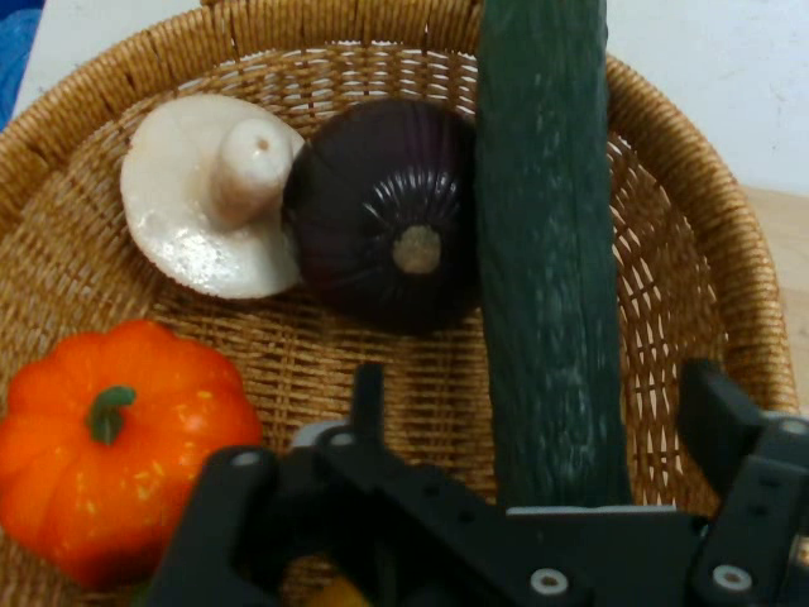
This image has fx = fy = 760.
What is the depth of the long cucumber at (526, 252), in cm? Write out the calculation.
Real size ~ 3.7 cm
Endpoints: (479, 255), (612, 249)
Apparent size = sqrt((612 - 479)**2 + (255 - 249)**2) = 133 px
Depth = focal length * real size / apparent size = 760 * 3.7 / 133 = 21.1 cm
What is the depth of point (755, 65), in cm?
37.8
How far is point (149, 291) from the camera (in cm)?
30.8
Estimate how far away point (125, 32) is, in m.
0.404
